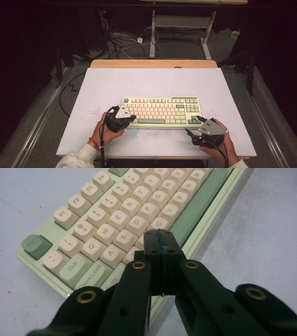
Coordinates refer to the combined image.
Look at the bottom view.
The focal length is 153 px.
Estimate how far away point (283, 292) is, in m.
0.13
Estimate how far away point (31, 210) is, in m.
0.21
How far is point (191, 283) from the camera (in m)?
0.07
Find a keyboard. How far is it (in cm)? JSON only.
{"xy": [115, 213], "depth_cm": 14.9}
